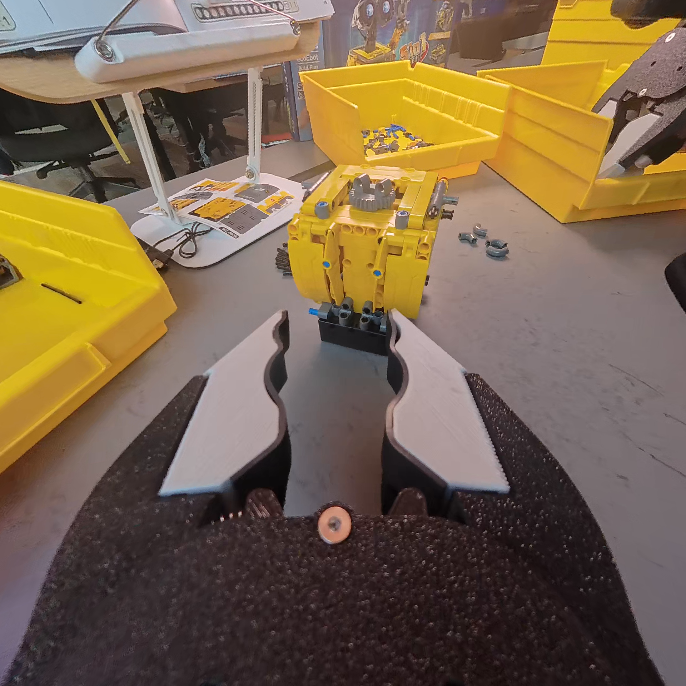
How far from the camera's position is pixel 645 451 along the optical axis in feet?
0.57

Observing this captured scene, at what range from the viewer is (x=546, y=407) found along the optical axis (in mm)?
195

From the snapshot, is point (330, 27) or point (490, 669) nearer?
point (490, 669)

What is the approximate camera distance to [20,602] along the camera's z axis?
0.459ft

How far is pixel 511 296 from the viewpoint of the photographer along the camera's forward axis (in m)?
0.27

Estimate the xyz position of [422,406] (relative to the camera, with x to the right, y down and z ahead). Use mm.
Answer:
(23, 18, 82)

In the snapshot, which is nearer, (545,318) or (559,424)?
(559,424)

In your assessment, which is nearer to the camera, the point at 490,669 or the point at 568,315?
the point at 490,669

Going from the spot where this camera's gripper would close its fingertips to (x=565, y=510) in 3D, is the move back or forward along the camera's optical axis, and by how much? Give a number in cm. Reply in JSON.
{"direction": "back", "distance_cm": 9.4}

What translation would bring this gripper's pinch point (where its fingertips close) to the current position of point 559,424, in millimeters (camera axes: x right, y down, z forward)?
(140, 68, 34)

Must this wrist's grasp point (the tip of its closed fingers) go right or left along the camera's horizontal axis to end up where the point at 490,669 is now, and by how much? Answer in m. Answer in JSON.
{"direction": "right", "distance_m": 0.019}

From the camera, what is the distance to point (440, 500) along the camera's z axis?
0.214 ft

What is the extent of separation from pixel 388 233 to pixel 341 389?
111 millimetres

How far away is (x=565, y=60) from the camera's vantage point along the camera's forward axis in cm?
53.4

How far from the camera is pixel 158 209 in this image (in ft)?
1.31

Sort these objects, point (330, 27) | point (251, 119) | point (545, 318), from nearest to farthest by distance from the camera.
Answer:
point (545, 318) < point (251, 119) < point (330, 27)

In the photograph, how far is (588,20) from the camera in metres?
0.49

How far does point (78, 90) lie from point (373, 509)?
343 millimetres

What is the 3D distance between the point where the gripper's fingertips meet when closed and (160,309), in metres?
0.15

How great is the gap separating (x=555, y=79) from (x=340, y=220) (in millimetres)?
521

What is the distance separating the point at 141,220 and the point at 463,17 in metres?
0.90

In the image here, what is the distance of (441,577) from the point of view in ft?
0.15

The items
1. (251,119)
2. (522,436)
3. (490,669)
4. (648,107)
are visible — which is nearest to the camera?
(490,669)

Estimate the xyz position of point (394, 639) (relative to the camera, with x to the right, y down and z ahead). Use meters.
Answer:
(0.007, 0.041, 0.040)

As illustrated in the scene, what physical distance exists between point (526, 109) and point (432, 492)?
0.47 meters

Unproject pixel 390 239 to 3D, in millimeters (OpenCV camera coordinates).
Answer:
(27, -58, 162)

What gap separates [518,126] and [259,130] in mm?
334
